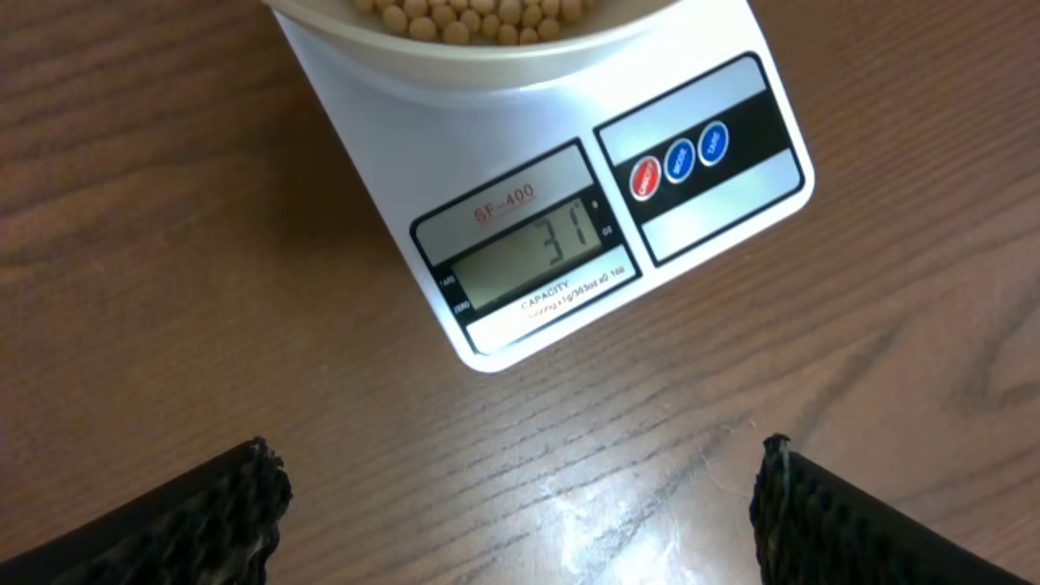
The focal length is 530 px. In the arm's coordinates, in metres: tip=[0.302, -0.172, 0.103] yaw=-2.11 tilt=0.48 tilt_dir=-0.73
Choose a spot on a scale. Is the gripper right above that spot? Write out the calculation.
Scale: pixel (561, 189)
Where the gripper would land: (493, 383)
Offset right in the image ≈ 0.023 m
Offset up in the image ≈ 0.072 m
Image right, in the arm's axes = (cos(yaw), sin(yaw)) = (cos(-2.11), sin(-2.11)) = (-0.513, -0.858)
Image up, in the arm's axes = (-sin(yaw), cos(yaw)) = (0.858, -0.513)
Move = offset right × image right + offset up × image up = 0.023 × (-0.513, -0.858) + 0.072 × (0.858, -0.513) = (0.050, -0.057) m
New position = tip + move = (0.302, -0.172) + (0.050, -0.057) = (0.352, -0.229) m
Distance to move = √(0.050² + (-0.057)²) = 0.076 m
Lined up (within 0.02 m)? 0.076 ≥ 0.02, so no
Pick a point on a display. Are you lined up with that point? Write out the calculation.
Display: pixel (543, 249)
Where the gripper would land: (493, 383)
Offset right in the image ≈ 0.017 m
Offset up in the image ≈ 0.051 m
Image right, in the arm's axes = (cos(yaw), sin(yaw)) = (cos(-2.11), sin(-2.11)) = (-0.513, -0.858)
Image up, in the arm's axes = (-sin(yaw), cos(yaw)) = (0.858, -0.513)
Move = offset right × image right + offset up × image up = 0.017 × (-0.513, -0.858) + 0.051 × (0.858, -0.513) = (0.035, -0.041) m
New position = tip + move = (0.302, -0.172) + (0.035, -0.041) = (0.337, -0.213) m
Distance to move = √(0.035² + (-0.041)²) = 0.054 m
Lined up (within 0.02 m)? 0.054 ≥ 0.02, so no
